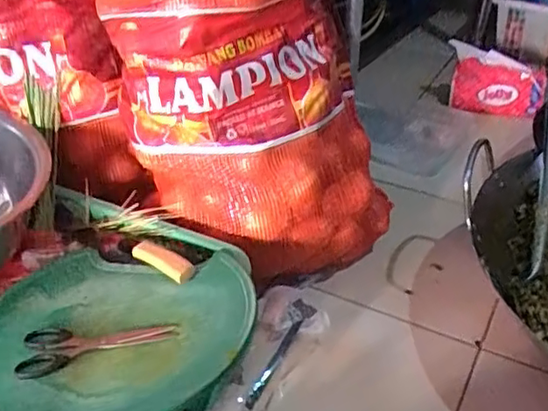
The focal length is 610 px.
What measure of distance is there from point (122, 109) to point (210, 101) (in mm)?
161

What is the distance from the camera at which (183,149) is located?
29.39 inches

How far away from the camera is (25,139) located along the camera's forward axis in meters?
0.804

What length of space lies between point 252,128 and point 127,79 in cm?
15.5

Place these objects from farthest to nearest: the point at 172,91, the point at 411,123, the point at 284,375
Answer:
1. the point at 411,123
2. the point at 284,375
3. the point at 172,91

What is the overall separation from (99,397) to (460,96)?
892 mm

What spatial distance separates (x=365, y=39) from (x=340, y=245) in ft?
2.433

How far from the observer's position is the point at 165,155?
759mm

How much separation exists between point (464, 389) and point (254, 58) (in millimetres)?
459

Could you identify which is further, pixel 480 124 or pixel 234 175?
pixel 480 124

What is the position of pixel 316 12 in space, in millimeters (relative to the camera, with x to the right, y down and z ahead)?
(50, -226, 711)

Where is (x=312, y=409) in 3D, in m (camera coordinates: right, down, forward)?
(0.044, 0.235, 0.700)

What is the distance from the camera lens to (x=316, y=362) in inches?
29.59

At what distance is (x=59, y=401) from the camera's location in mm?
558

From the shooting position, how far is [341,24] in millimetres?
771

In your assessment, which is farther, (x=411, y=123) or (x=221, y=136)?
(x=411, y=123)

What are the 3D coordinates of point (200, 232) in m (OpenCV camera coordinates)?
(-0.093, 0.033, 0.766)

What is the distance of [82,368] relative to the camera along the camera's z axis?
59.3 centimetres

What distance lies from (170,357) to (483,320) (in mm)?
428

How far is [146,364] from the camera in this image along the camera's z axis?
0.588 metres

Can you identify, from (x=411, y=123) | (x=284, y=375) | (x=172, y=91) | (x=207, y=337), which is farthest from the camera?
(x=411, y=123)

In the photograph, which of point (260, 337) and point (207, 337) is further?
point (260, 337)

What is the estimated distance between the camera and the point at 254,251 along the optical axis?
0.778 metres
